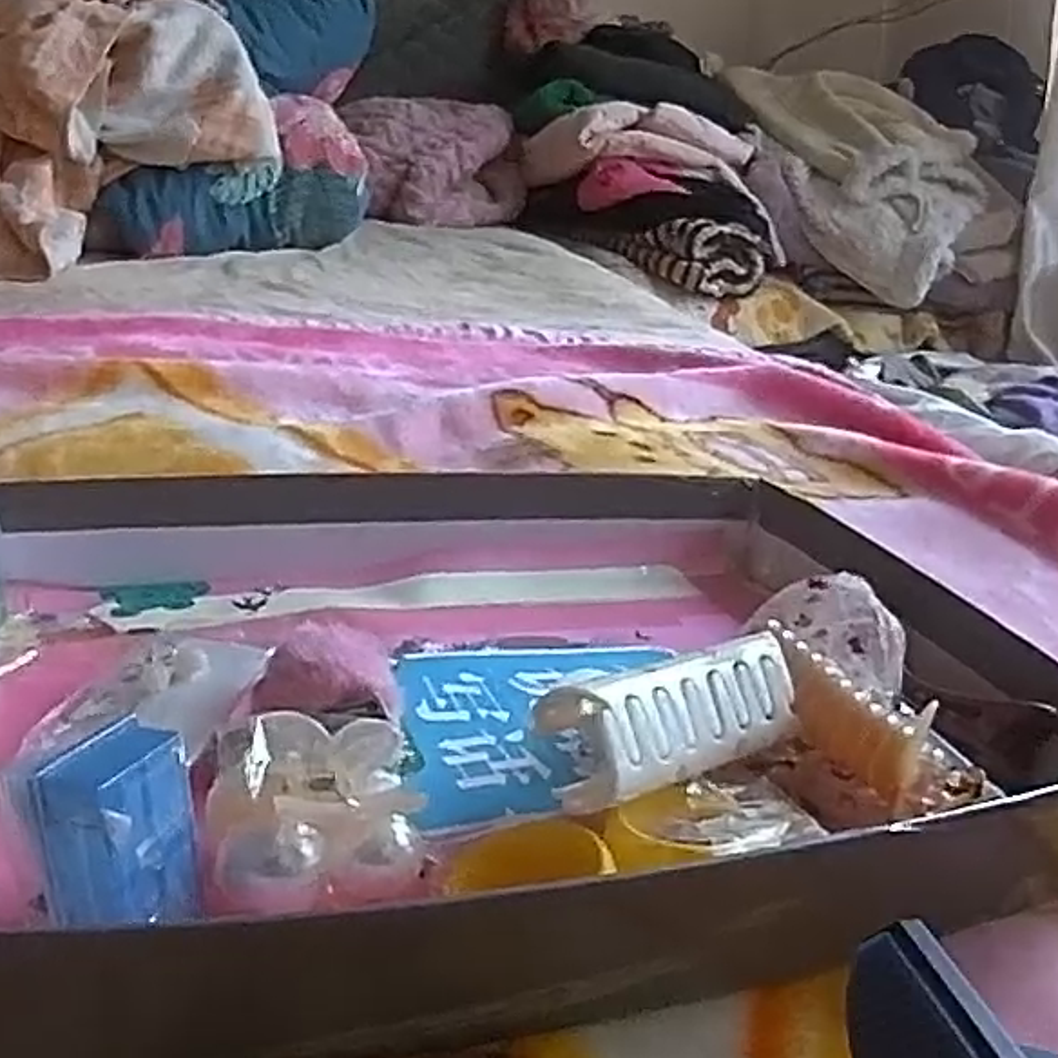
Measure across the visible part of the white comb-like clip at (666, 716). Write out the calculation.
True size: about 2.6 cm
Edges: (648, 667), (689, 780)
Size in the image = sqrt((689 - 648)^2 + (780 - 667)^2) = 120 px
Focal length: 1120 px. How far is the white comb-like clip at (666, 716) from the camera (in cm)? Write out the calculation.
Depth = focal length * true size / size in the image = 1120 * 2.6 / 120 = 24.3 cm
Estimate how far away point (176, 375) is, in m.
0.616
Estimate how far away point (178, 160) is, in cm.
115.2
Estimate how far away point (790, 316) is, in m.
1.623
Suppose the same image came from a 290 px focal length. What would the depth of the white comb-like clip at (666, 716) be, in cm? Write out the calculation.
Depth = focal length * true size / size in the image = 290 * 2.6 / 120 = 6.3 cm
